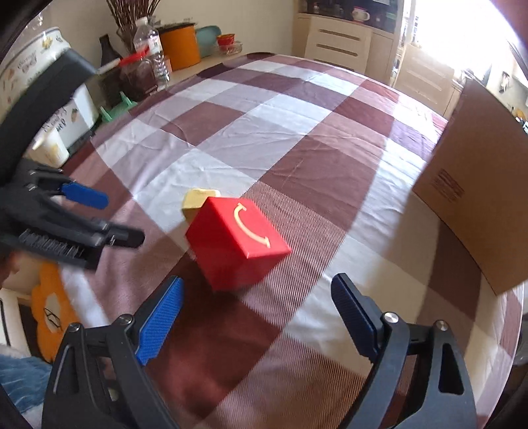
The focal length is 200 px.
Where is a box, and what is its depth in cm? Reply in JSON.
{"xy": [235, 245], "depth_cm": 10.3}
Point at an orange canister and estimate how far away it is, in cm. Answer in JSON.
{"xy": [185, 57], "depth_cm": 47.1}
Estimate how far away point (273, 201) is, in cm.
19.3
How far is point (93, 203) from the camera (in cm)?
15.4
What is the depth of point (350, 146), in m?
0.236
